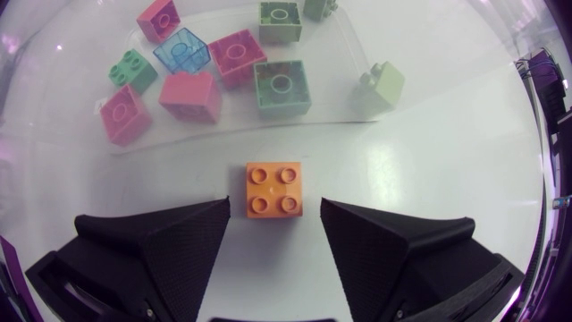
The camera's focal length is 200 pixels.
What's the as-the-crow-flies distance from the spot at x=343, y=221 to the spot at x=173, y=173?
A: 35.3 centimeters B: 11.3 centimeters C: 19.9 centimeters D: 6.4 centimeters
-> B: 11.3 centimeters
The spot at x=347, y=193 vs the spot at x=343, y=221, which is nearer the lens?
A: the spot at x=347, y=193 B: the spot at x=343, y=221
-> B: the spot at x=343, y=221
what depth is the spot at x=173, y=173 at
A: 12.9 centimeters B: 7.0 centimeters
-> A: 12.9 centimeters
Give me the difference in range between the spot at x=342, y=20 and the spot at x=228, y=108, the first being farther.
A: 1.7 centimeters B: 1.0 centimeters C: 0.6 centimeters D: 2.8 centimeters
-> D: 2.8 centimeters
